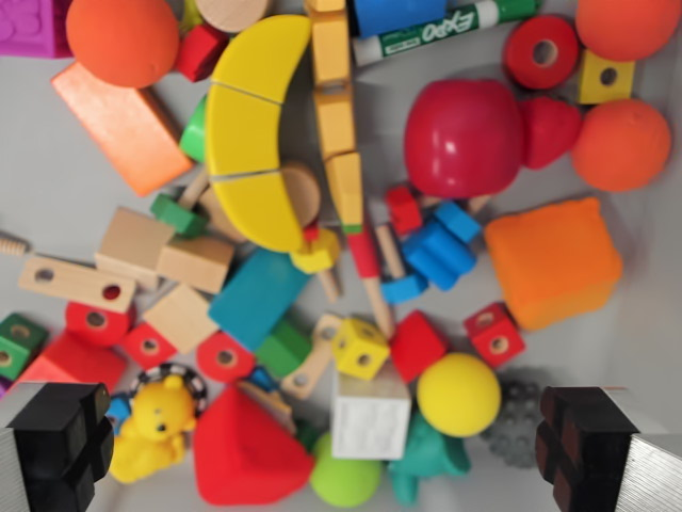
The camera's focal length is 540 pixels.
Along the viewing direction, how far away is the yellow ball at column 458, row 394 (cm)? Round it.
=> 39 cm.
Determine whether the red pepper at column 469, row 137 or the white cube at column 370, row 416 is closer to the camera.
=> The red pepper.
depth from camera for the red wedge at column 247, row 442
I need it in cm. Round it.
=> 40 cm.
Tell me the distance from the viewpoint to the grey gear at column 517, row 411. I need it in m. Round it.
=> 0.42 m.
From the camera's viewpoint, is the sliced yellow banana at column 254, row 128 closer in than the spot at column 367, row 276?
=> Yep.
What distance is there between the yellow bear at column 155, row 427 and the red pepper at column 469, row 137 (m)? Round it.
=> 0.31 m.
